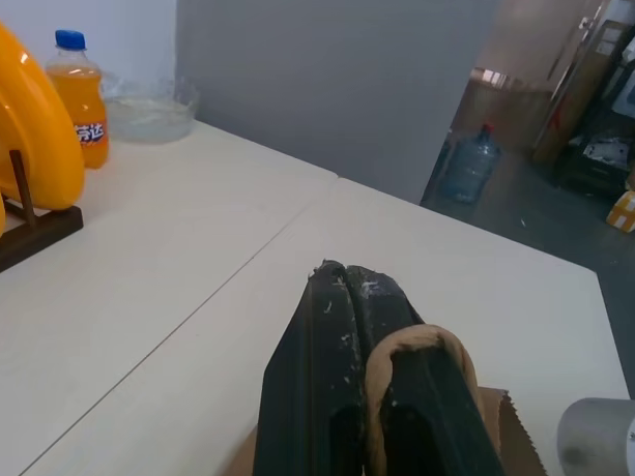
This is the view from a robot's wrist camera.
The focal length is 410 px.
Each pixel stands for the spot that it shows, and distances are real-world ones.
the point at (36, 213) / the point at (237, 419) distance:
30.2 cm
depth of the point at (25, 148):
32.6 cm
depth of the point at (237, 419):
28.8 cm
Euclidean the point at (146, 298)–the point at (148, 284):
2.0 cm
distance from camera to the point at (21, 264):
36.9 cm
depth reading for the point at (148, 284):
38.2 cm
